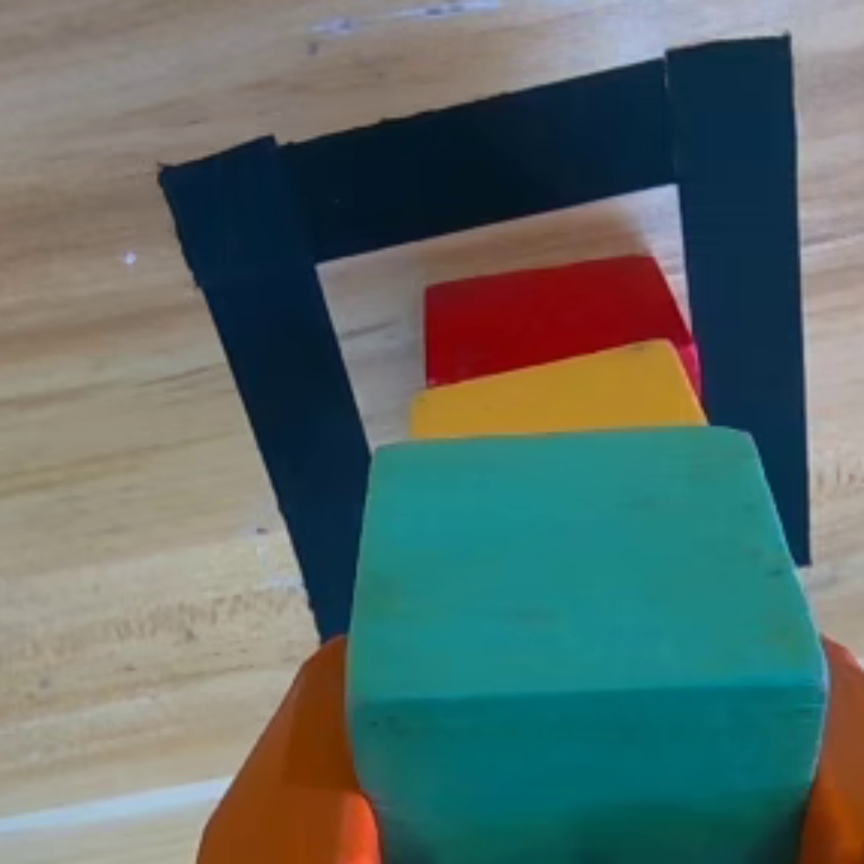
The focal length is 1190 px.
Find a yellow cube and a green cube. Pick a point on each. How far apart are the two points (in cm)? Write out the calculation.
Yellow cube: pixel (557, 400), depth ≈ 16.2 cm
Green cube: pixel (575, 681), depth ≈ 10.3 cm
Gap across the image ≈ 3.5 cm
Depth gap = 16.2 − 10.3 = 5.9 cm
Distance = √(gap across the image² + depth gap²) = √(3.5² + 5.9²) = 6.9 cm
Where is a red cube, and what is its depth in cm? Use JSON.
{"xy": [551, 315], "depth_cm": 18.9}
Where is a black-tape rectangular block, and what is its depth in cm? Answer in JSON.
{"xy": [472, 158], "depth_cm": 19.3}
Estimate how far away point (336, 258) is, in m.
0.201
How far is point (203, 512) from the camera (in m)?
0.228
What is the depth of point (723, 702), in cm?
10.3
